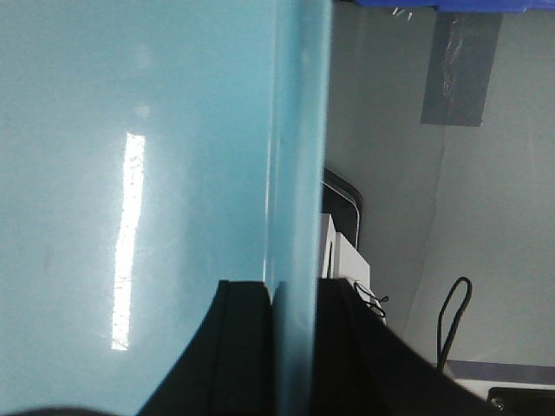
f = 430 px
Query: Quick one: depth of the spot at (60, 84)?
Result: The depth is 16.8 centimetres.
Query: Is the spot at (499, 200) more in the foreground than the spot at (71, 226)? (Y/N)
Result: N
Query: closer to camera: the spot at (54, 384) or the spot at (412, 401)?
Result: That's the spot at (412, 401).
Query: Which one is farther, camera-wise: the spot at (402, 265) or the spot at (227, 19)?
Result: It would be the spot at (402, 265).
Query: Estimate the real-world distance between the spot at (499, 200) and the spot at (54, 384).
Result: ~101.3 centimetres
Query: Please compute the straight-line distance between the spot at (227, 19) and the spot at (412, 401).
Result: 15.6 centimetres or so.
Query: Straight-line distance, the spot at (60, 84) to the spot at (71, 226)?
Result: The distance is about 5.7 centimetres.
